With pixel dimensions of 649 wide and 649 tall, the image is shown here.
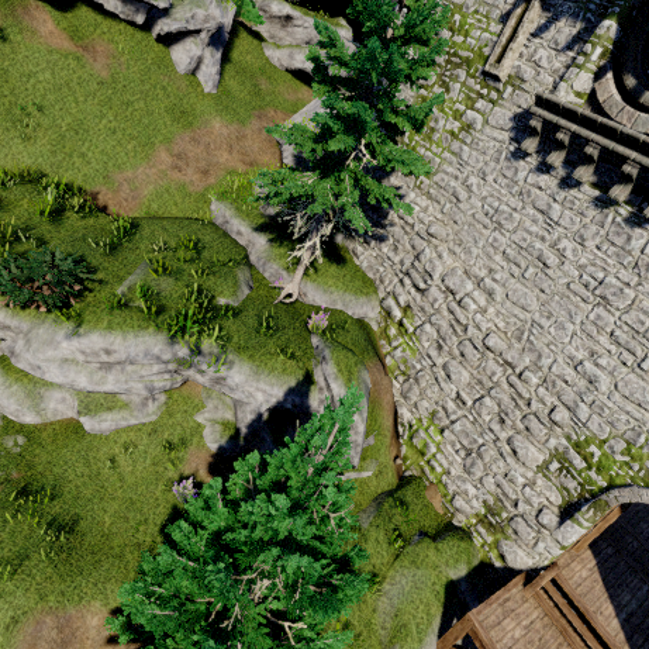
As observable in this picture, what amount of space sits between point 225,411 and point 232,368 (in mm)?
1561

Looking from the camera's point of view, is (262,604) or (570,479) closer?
(262,604)

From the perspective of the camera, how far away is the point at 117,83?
1623 cm

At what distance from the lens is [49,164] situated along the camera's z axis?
14535 mm

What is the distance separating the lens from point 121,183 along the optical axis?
1550cm

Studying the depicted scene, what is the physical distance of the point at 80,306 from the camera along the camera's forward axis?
1137 cm

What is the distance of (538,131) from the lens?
10635 millimetres

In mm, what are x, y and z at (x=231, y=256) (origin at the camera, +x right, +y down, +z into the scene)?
(-2831, -2152, 14399)

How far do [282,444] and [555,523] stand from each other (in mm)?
7056

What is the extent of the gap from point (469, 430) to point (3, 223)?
1332 centimetres

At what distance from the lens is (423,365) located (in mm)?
13557

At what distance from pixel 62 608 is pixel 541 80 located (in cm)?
1572

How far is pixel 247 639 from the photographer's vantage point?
7.37 m

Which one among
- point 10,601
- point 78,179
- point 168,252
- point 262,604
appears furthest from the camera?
point 78,179

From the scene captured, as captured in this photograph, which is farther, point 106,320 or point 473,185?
point 473,185

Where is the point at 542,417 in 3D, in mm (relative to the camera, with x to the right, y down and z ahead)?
(5566, 2343, 11031)

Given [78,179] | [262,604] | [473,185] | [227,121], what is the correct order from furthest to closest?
[227,121], [78,179], [473,185], [262,604]

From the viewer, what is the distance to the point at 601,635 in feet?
33.1

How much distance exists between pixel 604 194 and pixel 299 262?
897 centimetres

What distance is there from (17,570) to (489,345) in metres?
11.3

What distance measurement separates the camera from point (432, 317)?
1324cm

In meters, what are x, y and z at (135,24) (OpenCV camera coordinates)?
(-6.83, -11.04, 16.82)
